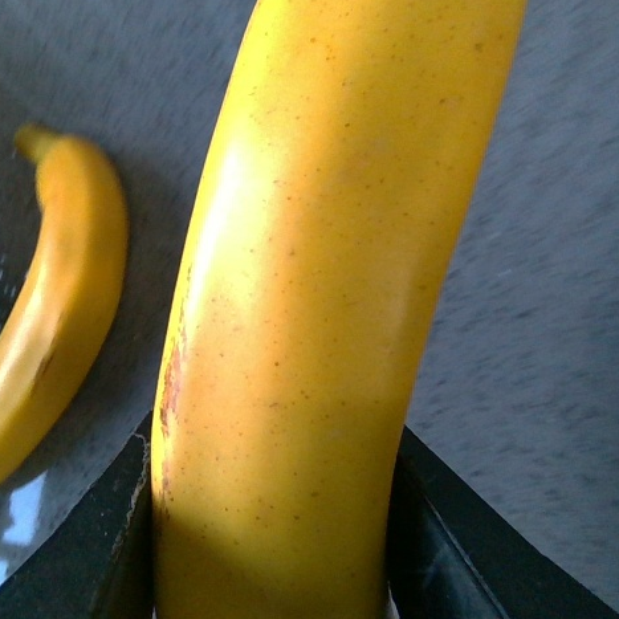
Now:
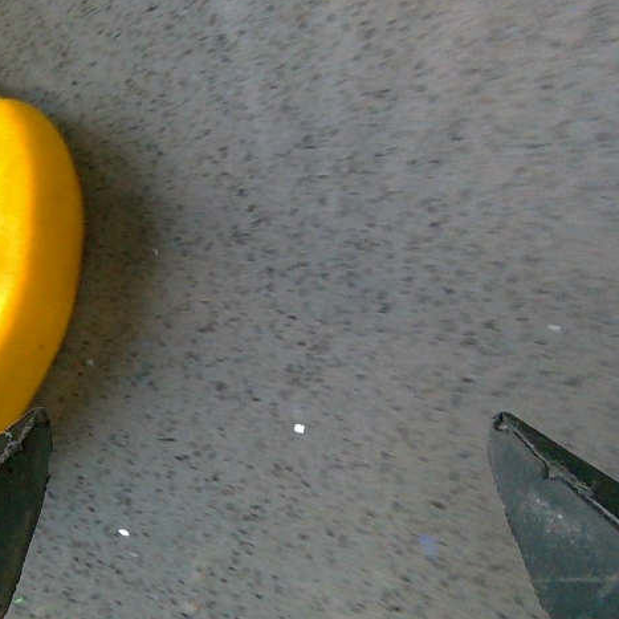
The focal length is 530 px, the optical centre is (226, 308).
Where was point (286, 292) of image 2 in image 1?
hidden
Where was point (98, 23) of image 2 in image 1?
[132, 79]
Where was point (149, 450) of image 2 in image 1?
hidden
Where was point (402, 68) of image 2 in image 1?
hidden
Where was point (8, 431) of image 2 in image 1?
on the gripper
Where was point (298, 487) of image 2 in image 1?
hidden
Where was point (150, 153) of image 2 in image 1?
[176, 170]
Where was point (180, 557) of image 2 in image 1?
hidden
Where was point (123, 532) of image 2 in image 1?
hidden
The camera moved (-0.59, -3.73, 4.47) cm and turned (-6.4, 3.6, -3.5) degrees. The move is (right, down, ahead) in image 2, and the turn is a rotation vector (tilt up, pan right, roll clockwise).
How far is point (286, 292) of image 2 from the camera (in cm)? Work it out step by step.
In image 1: hidden, so can't triangulate
Depth by eye ~ 18.4 cm
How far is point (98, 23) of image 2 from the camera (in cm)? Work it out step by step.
In image 1: (132, 79)
Lens distortion: small
With the camera's turn undone = (132, 79) rotated by (6.4, -3.6, 3.5) degrees = (108, -6)
Disparity in y = -6 - 23 = -29 px
Pixels from centre = -6 - 308 = -314 px
Depth = (focal length * move down - pixels from centre * move ahead) / disparity = (530 * (-3.73) - (-314) * 4.47) / (-29) = (-1976.9 - (-1403.58)) / (-29) = -573.32 / (-29) = 19.8 cm
